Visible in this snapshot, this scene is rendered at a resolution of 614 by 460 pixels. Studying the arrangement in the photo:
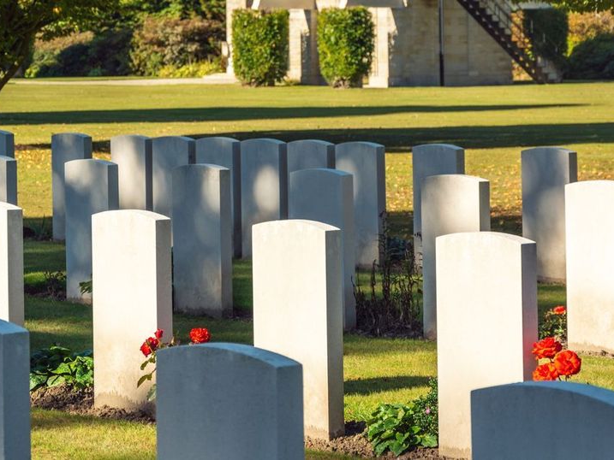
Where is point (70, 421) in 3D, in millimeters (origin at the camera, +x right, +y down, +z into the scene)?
(-1165, 943, 13923)

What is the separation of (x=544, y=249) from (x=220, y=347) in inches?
534

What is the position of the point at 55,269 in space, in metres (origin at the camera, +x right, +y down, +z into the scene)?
(-2.03, 0.32, 22.76)

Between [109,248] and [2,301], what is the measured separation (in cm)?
115

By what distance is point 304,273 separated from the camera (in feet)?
43.1

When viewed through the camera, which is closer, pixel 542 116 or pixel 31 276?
pixel 31 276

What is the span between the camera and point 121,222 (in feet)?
47.0

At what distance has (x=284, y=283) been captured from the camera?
43.7ft

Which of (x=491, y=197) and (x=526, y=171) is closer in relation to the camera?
(x=526, y=171)

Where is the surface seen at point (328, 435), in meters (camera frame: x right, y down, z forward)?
(0.10, 0.96, 13.15)

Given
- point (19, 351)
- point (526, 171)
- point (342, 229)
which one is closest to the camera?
point (19, 351)

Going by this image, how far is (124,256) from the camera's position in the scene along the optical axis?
14157mm

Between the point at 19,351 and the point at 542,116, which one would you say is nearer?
the point at 19,351

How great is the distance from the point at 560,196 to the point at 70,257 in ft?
12.5

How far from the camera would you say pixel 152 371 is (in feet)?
46.0

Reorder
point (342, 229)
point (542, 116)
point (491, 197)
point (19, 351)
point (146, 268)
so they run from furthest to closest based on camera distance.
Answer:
point (542, 116) → point (491, 197) → point (342, 229) → point (146, 268) → point (19, 351)

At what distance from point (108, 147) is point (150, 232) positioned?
3190 centimetres

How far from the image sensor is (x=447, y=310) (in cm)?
1232

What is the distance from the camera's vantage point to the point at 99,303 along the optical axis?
47.2 feet

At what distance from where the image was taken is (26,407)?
890cm

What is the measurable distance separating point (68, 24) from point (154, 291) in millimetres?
31907

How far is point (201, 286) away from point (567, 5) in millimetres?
17686

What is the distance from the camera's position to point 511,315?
11.9 m
